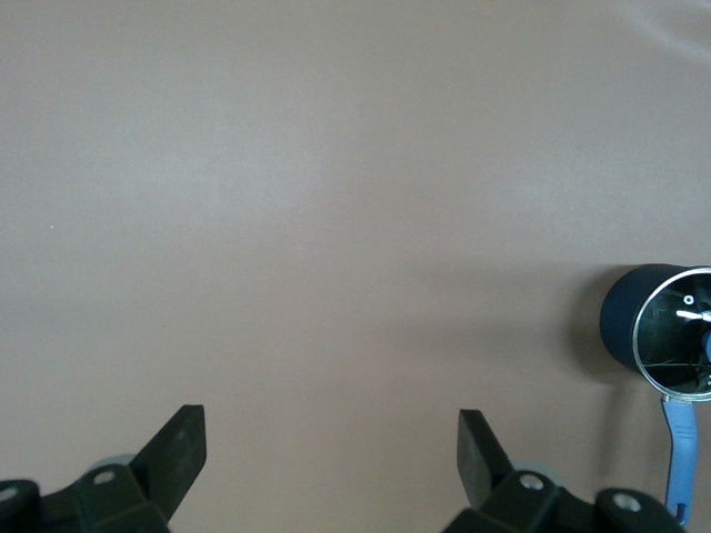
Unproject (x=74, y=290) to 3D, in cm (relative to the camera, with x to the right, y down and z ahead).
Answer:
(-40.5, 2.7, 60.9)

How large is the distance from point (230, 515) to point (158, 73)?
2.125 ft

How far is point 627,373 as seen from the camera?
628 millimetres

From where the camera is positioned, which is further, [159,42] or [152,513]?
[159,42]

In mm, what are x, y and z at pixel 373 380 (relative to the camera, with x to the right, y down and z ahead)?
(22, 159, 627)

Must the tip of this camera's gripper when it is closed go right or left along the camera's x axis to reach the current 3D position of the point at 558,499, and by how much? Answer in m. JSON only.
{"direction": "right", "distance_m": 0.057}

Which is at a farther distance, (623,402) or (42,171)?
(623,402)

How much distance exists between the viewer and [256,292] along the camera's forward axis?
611mm

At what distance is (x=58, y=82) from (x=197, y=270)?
311 mm

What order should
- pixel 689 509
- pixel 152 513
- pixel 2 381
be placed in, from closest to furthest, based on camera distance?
pixel 152 513, pixel 689 509, pixel 2 381

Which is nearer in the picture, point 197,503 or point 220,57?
point 220,57

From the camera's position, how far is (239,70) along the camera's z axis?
1.890 ft

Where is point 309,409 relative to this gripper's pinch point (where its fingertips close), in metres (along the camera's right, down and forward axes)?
(-0.063, 0.140, 0.467)

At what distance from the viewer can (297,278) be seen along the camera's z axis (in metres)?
0.610

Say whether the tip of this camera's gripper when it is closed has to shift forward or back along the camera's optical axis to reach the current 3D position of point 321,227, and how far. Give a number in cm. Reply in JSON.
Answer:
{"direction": "forward", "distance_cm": 43.7}

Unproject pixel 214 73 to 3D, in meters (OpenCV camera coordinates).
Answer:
(-0.194, -0.266, 0.576)

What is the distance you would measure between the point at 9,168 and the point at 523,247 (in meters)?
0.722

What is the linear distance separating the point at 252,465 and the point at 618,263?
0.610 metres

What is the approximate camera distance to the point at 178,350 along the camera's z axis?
2.034 feet

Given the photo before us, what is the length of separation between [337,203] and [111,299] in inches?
13.77

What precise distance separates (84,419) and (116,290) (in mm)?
202

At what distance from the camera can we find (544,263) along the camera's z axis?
610 millimetres

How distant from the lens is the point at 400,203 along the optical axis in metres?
0.599

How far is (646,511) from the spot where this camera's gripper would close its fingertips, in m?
0.102

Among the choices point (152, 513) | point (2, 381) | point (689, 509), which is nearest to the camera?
point (152, 513)

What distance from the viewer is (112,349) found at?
0.619 metres

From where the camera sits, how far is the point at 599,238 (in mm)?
606
